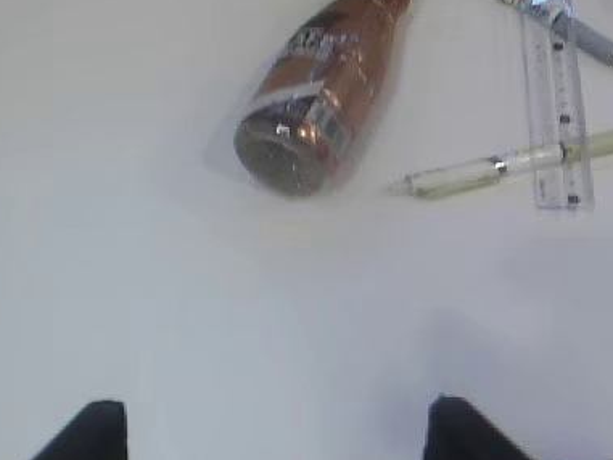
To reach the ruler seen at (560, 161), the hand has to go right.
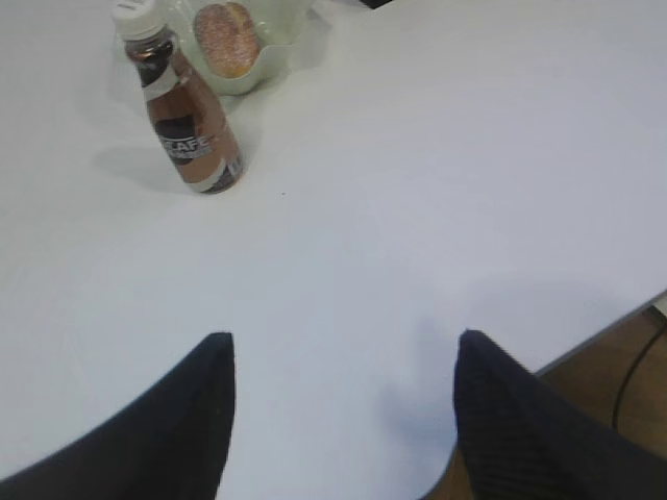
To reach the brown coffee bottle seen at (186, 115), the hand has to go left.
